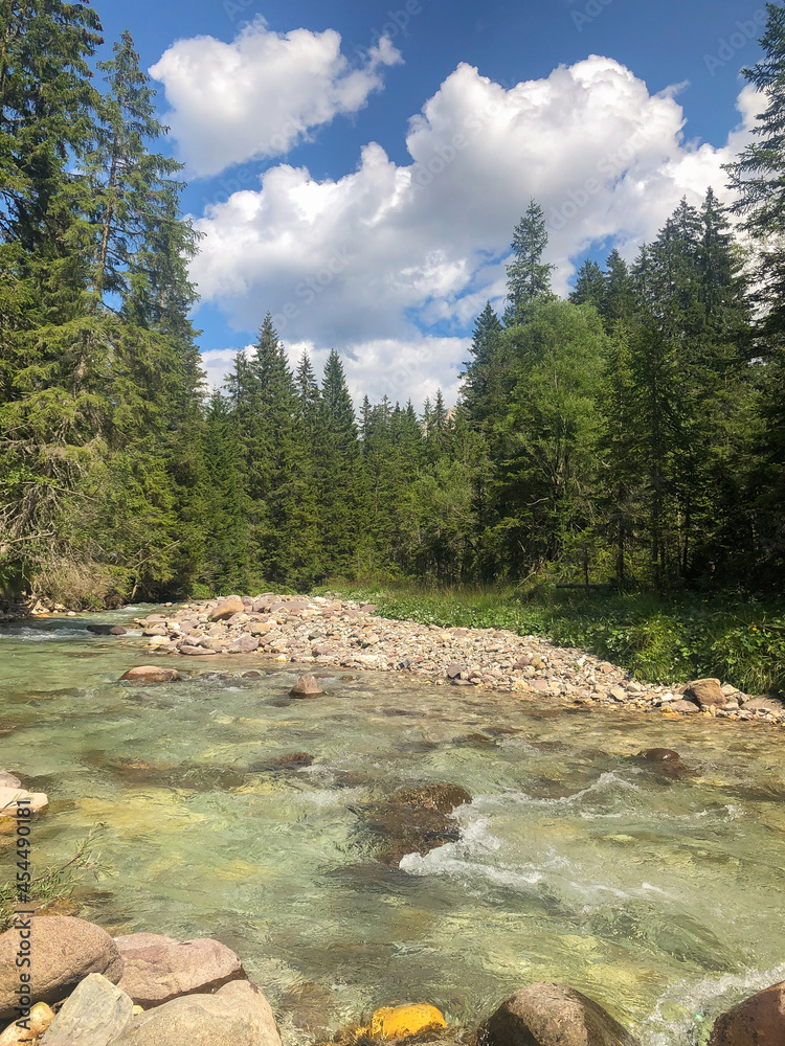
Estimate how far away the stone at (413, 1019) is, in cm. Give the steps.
Opposite edges: (370, 1025), (443, 1017)
Actual size ≈ 32.7 cm
Apparent size = √((443 − 370)² + (1025 − 1017)²) = 73 px
Focal length ≈ 600 px
Distance = focal length × actual size ÷ apparent size = 600 × 32.7 ÷ 73 = 268.8 cm
